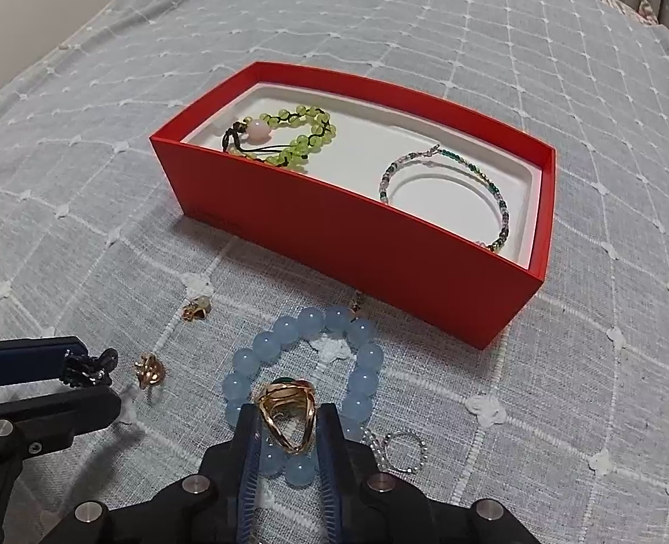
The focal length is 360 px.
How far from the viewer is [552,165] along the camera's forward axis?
0.524 feet

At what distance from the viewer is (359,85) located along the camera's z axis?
20.5 centimetres

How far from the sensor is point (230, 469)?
77 mm

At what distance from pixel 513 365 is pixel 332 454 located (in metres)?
0.12

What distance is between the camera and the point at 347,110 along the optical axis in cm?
21.1

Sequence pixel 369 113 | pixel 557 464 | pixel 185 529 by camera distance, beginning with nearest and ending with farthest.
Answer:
pixel 185 529
pixel 557 464
pixel 369 113

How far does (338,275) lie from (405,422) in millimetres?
81

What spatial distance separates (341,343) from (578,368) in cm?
13.7

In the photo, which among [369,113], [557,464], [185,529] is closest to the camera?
[185,529]

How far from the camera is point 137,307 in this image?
0.577 ft

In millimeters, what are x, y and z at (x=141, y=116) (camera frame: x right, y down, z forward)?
(-189, -167, 302)

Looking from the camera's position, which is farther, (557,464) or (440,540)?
(557,464)

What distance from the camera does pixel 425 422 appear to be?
5.78 inches

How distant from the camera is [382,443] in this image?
0.14 metres

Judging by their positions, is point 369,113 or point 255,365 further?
point 369,113

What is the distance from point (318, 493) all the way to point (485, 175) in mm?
181

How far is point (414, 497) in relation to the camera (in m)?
0.07

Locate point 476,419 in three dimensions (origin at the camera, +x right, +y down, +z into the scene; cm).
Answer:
(6.8, 6.6, 14.7)

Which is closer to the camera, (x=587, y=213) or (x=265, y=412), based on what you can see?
(x=265, y=412)

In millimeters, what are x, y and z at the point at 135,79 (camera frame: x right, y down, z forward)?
(-251, -270, 374)

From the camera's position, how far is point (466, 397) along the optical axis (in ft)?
0.50
